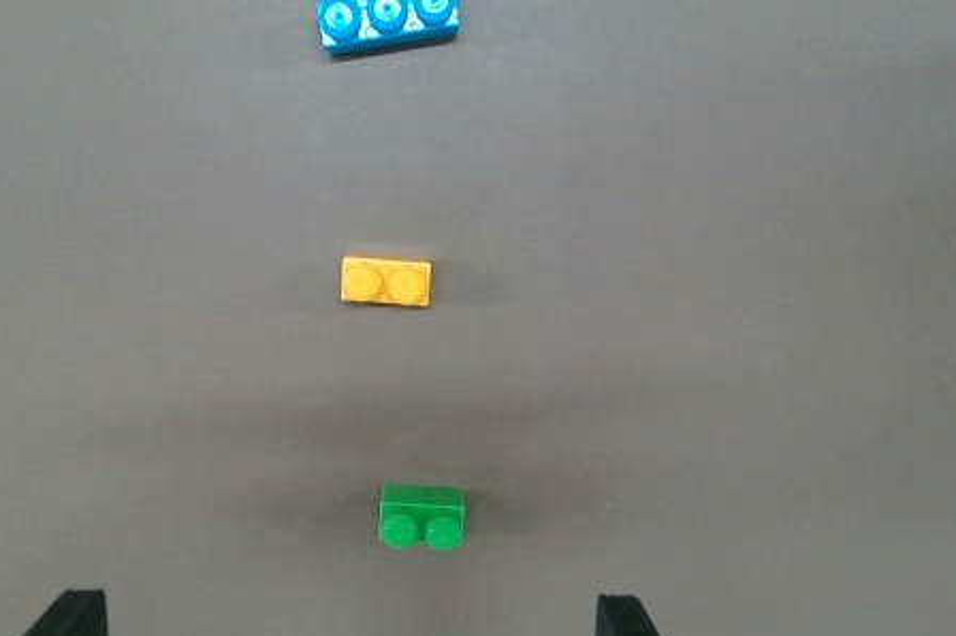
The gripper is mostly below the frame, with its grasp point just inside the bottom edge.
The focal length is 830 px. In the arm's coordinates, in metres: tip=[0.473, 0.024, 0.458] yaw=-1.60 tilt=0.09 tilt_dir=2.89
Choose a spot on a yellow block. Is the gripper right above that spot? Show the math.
Yellow block: at (370, 280)
Where the gripper would land: (405, 280)
Gap right in the image ≈ -0.024 m
Gap up in the image ≈ 0.001 m
Image right, in the arm's axes = (cos(yaw), sin(yaw)) = (cos(-1.60), sin(-1.60)) = (-0.029, -1.000)
Image up, in the arm's axes = (-sin(yaw), cos(yaw)) = (1.000, -0.029)
Move = gap right · image right + gap up · image up = -0.024 · (-0.029, -1.000) + 0.001 · (1.000, -0.029) = (0.002, 0.024) m
Target = tip + move = (0.473, 0.024) + (0.002, 0.024) = (0.475, 0.048) m
Distance to move = √(0.002² + 0.024²) = 0.024 m
Lined up (within 0.02 m)? 0.024 ≥ 0.02, so no
